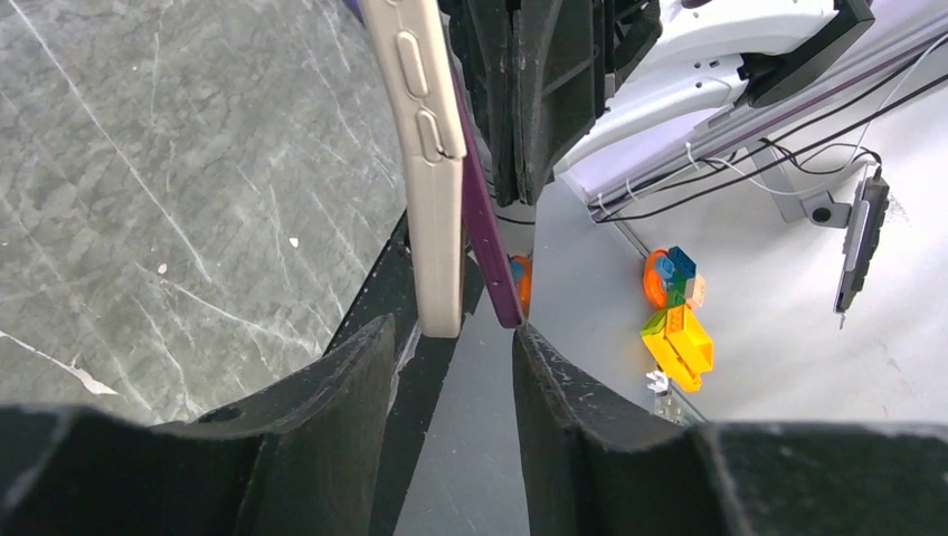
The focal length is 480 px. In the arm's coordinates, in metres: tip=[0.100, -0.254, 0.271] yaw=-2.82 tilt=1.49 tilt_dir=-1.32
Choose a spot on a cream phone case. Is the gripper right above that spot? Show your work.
Cream phone case: at (403, 21)
Where the gripper would land: (453, 327)
Gap right in the picture ~ -0.066 m
Gap up in the picture ~ 0.003 m
Picture right, in the arm's axes = (cos(yaw), sin(yaw)) = (cos(-2.82), sin(-2.82)) = (-0.949, -0.316)
Picture up, in the arm's axes = (-sin(yaw), cos(yaw)) = (0.316, -0.949)
Move = gap right * picture right + gap up * picture up = -0.066 * (-0.949, -0.316) + 0.003 * (0.316, -0.949) = (0.064, 0.018) m
Goal = tip + move = (0.100, -0.254) + (0.064, 0.018) = (0.164, -0.236) m
Distance to move = sqrt(0.064**2 + 0.018**2) = 0.066 m
Lined up (within 0.02 m)? 0.066 >= 0.02, so no
